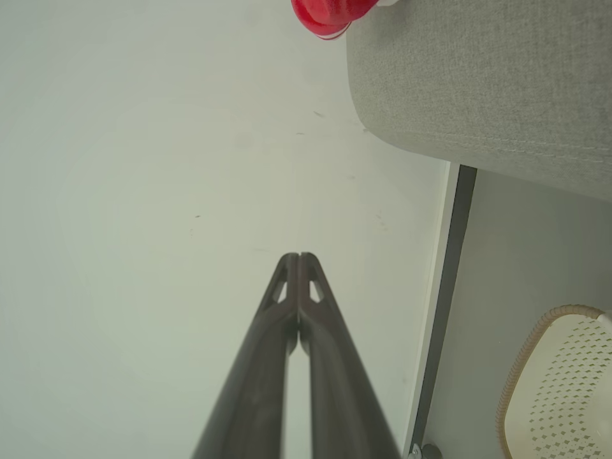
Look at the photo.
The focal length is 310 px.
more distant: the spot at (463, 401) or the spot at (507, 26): the spot at (463, 401)
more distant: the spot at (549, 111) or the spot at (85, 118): the spot at (85, 118)
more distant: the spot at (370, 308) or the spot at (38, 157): the spot at (370, 308)
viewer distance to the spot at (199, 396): 79.6 cm
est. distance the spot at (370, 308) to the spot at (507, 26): 69.1 cm
